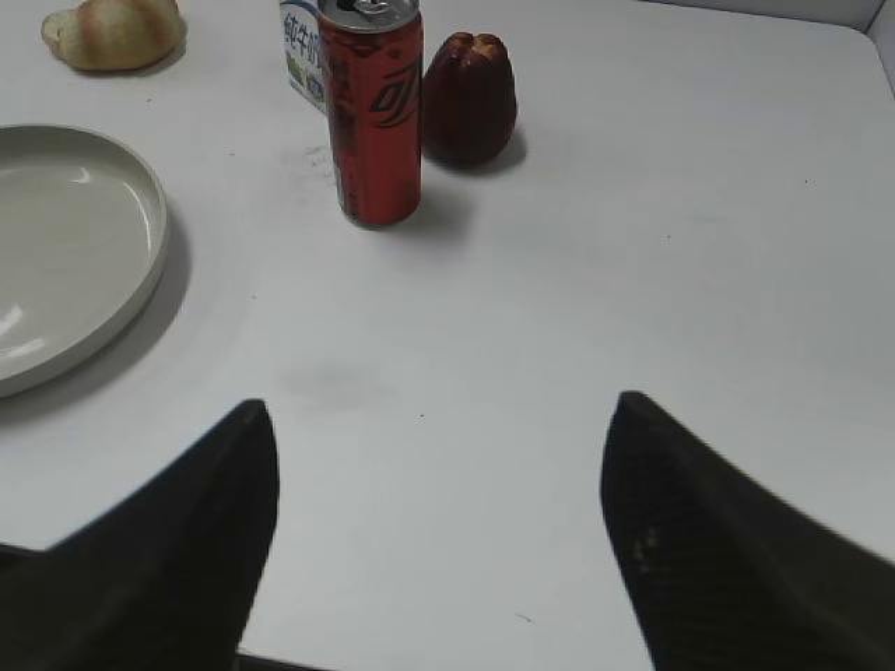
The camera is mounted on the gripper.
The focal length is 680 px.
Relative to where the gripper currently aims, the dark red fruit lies 23mm right and 15mm up.
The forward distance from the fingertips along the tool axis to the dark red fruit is 359mm.
